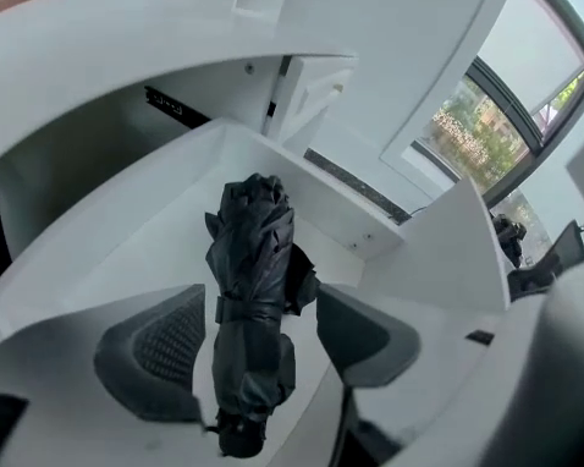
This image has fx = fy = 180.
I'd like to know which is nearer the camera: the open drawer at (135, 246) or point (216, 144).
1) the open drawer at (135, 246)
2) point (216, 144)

1) the open drawer at (135, 246)

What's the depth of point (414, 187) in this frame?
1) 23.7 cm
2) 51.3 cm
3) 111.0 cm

3) 111.0 cm

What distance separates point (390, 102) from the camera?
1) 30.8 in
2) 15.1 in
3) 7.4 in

1) 30.8 in

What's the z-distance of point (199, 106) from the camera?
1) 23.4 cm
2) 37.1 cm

1) 23.4 cm

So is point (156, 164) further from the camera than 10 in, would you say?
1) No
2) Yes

1) No

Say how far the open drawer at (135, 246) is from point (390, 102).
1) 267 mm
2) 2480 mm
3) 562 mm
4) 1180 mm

4) 1180 mm

